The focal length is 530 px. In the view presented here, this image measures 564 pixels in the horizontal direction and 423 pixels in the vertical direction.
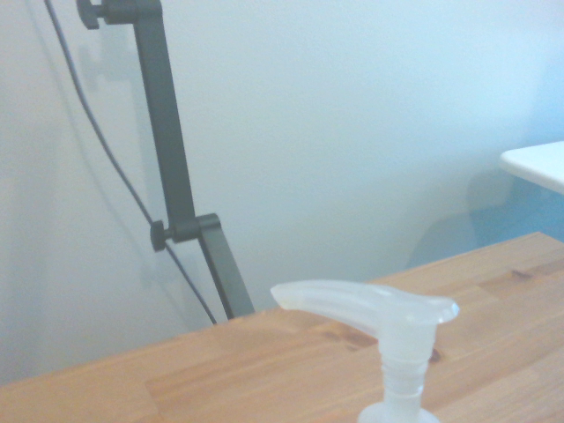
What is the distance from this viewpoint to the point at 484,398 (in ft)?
1.348

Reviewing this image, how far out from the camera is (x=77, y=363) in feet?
2.564

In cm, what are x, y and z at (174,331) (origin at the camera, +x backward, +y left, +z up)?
(-84.7, 16.4, -18.0)

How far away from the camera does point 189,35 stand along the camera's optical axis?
65.3cm

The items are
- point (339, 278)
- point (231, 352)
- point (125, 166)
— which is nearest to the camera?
point (231, 352)

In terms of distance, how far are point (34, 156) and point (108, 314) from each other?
10.22 inches

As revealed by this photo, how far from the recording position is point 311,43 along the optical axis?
2.445ft

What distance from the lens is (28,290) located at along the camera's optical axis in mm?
694

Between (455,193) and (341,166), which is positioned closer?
(341,166)

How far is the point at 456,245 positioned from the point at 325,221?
1.273 ft

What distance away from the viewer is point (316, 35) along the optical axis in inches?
29.30

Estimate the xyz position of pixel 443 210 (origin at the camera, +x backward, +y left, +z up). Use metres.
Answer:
(-1.077, -0.332, 0.016)

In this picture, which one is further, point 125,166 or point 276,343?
point 125,166

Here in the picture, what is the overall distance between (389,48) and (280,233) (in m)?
0.334

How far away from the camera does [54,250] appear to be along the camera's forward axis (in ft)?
2.257

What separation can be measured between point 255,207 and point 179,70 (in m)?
0.247

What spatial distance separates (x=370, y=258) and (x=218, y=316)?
329mm

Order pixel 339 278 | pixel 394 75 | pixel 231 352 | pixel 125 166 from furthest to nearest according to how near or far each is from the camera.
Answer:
1. pixel 339 278
2. pixel 394 75
3. pixel 125 166
4. pixel 231 352

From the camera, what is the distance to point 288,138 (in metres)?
0.798

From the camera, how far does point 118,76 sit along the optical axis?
2.083 ft

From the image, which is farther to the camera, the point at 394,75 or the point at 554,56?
the point at 554,56

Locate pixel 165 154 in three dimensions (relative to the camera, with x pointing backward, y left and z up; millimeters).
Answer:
(-541, 115, 64)

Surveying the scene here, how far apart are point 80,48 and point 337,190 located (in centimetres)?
46.0
